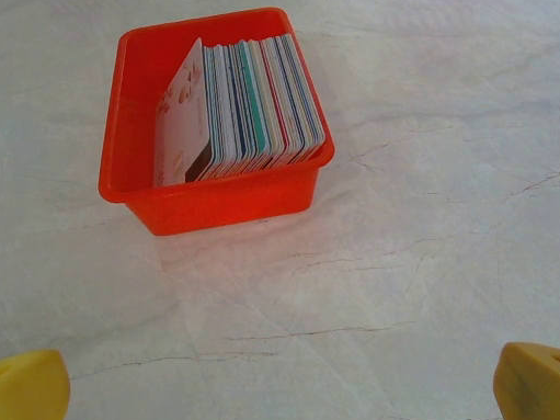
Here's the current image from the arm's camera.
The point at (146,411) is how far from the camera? 6.1 inches
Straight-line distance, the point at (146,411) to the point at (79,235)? 3.7 inches
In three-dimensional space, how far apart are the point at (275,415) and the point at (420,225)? 4.1 inches
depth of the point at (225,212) 7.7 inches
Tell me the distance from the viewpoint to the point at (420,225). 7.8 inches
